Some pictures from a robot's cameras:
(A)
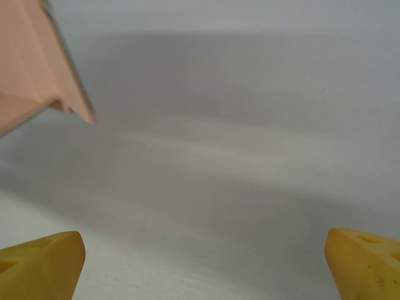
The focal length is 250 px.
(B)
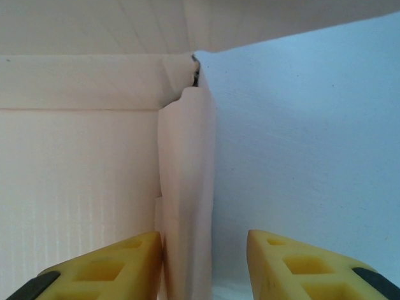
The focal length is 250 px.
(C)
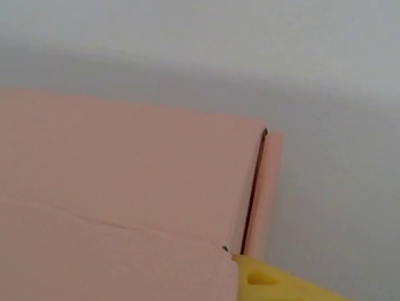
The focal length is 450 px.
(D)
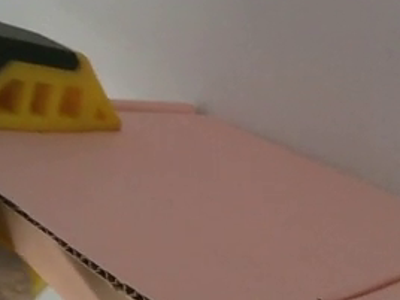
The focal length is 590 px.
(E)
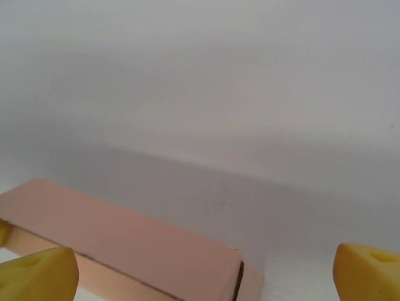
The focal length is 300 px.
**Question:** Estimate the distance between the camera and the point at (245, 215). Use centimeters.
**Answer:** 25.4cm.

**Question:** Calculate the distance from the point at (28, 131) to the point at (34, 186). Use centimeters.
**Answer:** 20.7cm.

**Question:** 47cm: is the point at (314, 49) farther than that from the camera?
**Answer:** No.

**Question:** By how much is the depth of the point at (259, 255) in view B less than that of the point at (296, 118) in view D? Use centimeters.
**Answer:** 16.3cm.

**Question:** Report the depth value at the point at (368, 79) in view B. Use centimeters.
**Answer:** 9.0cm.

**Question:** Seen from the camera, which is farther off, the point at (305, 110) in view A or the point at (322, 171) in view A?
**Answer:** The point at (305, 110) in view A.

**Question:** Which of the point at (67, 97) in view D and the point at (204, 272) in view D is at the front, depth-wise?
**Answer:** The point at (204, 272) in view D.

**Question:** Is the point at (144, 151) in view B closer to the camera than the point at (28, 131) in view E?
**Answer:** Yes.

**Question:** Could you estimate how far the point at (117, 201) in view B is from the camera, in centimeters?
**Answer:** 9.4cm.

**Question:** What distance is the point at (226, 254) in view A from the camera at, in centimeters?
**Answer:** 19.7cm.

